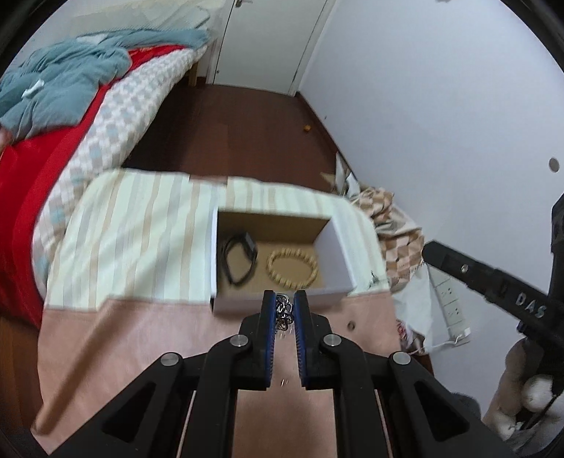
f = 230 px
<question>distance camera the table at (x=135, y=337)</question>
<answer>212 millimeters.</answer>
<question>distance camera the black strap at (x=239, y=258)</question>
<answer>330 millimeters.</answer>
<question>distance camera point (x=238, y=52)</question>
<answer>1610 millimeters.</answer>
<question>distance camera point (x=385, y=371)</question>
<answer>63 millimeters.</answer>
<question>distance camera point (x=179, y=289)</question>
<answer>273 millimeters.</answer>
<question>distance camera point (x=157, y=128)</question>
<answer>1175 millimeters.</answer>
